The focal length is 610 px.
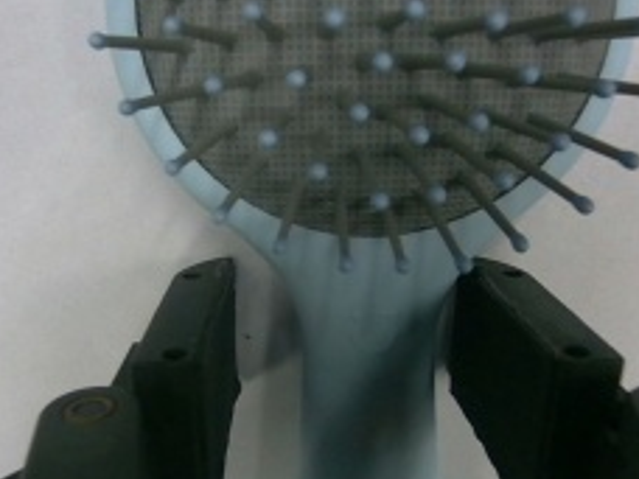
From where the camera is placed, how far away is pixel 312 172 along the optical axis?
0.232ft

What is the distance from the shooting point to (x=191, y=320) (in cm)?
7.4

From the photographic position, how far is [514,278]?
0.084 metres

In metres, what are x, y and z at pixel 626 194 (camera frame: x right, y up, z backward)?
(0.052, 0.007, -0.105)

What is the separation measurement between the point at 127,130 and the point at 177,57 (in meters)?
0.036

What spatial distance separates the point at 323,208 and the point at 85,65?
5.3 centimetres

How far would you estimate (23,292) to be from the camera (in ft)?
0.348

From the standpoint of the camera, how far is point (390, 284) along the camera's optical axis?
0.255 feet

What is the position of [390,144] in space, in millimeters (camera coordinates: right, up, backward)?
(8, 11, -72)

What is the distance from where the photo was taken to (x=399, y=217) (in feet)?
0.245

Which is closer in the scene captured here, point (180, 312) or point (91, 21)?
point (180, 312)

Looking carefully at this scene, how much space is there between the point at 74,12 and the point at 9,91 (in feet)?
0.055

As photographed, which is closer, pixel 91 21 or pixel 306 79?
pixel 306 79

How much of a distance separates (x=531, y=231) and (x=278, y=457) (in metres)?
0.061

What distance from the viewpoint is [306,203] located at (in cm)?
7.4

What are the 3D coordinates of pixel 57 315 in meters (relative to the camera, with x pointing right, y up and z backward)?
(-0.047, -0.014, -0.107)

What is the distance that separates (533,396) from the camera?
0.229ft

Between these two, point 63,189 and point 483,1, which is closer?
point 483,1

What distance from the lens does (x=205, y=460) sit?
68 millimetres
